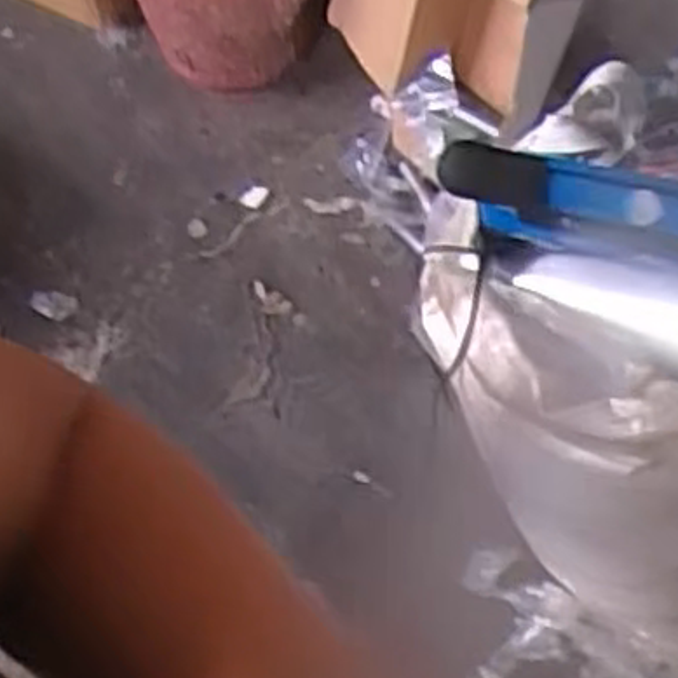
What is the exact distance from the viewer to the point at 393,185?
55.58 inches

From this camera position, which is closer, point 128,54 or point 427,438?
point 427,438

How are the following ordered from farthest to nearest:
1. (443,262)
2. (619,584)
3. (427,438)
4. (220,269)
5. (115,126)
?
(115,126) → (220,269) → (427,438) → (619,584) → (443,262)

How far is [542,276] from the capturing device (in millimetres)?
898

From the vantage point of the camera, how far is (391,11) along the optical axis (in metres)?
1.343

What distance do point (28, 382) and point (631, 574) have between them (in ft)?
2.442

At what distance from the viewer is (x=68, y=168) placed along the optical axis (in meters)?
1.531

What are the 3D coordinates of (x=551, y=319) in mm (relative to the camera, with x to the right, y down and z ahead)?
(157, -14, 883)

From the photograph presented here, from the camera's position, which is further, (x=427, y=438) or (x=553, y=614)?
(x=427, y=438)

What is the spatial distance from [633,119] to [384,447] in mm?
471

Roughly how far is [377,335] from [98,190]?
0.410m

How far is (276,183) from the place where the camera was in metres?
1.471

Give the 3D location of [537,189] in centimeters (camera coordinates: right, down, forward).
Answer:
(13.3, -10.0, 79.9)

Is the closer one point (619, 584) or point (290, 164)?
point (619, 584)

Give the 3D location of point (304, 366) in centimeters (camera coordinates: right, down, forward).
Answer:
(-3.7, 3.0, 131.4)

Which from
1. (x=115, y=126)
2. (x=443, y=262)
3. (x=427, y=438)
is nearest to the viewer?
(x=443, y=262)

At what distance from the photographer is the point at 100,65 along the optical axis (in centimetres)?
156.8

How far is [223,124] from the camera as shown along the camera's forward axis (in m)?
1.538

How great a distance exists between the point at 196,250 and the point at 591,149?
60.0 centimetres

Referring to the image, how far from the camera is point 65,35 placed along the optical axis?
160.4cm

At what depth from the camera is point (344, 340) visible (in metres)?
1.342

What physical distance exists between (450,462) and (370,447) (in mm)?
96

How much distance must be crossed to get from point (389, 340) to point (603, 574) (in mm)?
417
